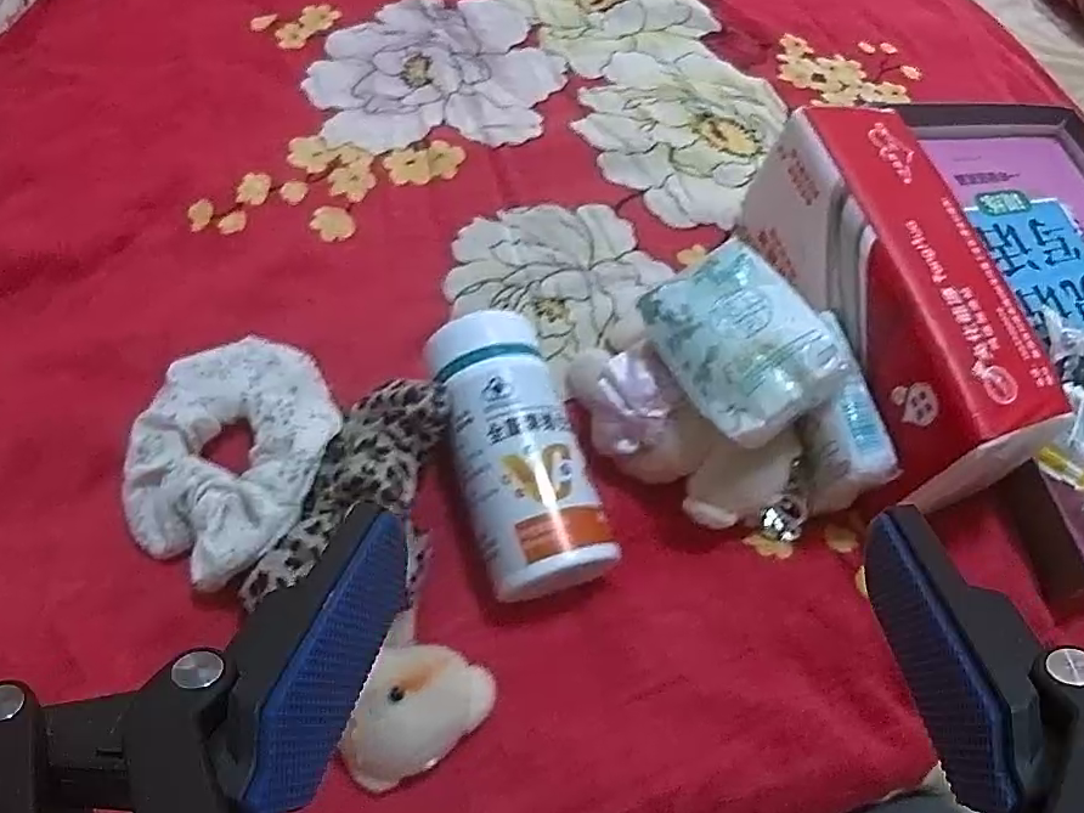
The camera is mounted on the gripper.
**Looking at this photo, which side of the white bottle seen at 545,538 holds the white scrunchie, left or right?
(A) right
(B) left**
(B)

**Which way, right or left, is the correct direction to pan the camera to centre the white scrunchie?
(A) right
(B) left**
(B)

